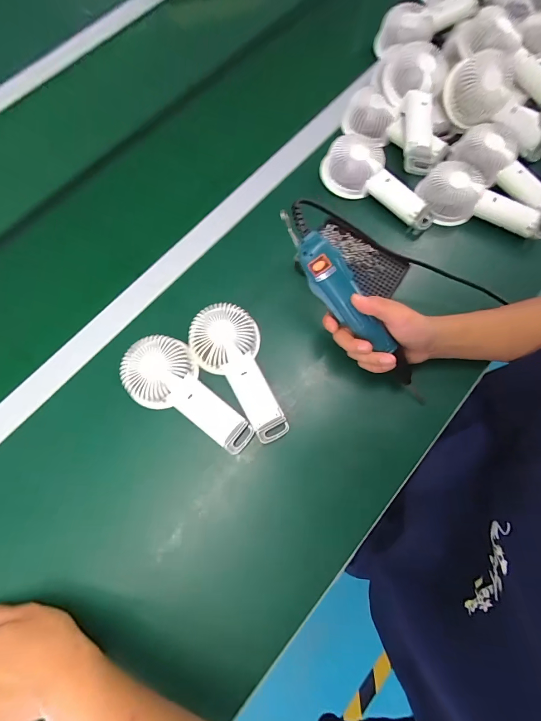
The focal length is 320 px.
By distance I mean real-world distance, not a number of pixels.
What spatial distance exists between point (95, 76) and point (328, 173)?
18.20 inches

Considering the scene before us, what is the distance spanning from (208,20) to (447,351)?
83.7 centimetres

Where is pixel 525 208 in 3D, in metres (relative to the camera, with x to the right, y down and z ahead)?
(0.358, -0.214, 0.453)

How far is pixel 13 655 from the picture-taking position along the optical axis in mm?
284

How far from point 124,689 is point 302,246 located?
1.432 ft

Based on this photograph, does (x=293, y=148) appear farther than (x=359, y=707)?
No

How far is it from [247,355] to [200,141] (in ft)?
2.36

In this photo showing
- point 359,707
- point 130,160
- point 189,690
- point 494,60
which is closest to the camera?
point 189,690

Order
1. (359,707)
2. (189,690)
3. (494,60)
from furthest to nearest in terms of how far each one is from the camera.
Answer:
(359,707) → (494,60) → (189,690)

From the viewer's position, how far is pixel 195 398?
0.38 meters

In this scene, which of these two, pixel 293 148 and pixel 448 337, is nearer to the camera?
pixel 448 337

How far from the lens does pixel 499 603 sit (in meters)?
0.22

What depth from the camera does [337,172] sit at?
46.8 cm

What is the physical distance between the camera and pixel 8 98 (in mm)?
561

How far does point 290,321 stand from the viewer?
0.49m

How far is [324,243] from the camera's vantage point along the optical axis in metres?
0.34

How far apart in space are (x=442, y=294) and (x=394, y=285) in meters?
0.07

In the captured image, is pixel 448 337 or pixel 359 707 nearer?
pixel 448 337

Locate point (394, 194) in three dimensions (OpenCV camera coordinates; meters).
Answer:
(0.182, -0.244, 0.475)

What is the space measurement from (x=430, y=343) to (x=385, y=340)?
51 millimetres

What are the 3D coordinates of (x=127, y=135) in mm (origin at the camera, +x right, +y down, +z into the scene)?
(-300, -471, 675)

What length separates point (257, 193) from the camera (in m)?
0.50

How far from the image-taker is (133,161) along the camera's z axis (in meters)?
0.75
